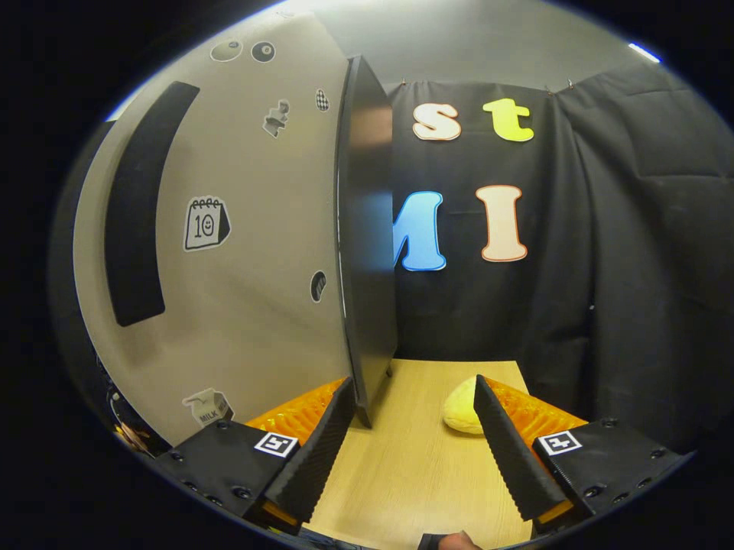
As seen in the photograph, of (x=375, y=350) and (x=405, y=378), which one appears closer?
(x=375, y=350)

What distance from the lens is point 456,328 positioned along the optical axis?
2.658 feet

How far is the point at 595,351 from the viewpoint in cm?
51.4

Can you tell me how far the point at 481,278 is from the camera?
0.759 metres

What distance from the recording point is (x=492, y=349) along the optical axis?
2.555 feet

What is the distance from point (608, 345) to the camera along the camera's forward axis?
0.465m

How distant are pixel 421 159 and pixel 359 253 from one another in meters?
0.594

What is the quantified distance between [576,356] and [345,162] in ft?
3.254

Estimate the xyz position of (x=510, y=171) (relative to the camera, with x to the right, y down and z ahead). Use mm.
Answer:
(485, -428, 679)

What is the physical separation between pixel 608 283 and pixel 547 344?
0.348 metres

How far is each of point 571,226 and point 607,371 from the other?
60.0 centimetres

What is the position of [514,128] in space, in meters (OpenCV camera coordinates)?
(0.527, -0.657, 0.647)

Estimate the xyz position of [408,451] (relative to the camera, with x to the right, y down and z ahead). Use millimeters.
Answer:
(54, 358, 323)

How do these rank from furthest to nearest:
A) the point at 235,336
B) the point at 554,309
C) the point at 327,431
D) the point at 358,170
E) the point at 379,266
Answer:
the point at 554,309
the point at 379,266
the point at 358,170
the point at 235,336
the point at 327,431

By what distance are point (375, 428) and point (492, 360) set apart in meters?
0.598

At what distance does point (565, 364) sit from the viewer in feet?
2.060

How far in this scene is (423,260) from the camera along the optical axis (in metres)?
0.803

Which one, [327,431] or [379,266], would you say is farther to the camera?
[379,266]

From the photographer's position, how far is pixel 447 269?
0.789 metres

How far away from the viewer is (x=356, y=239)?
15.07 inches

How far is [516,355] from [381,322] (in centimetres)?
62.0

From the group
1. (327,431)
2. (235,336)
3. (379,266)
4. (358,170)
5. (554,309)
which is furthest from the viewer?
(554,309)
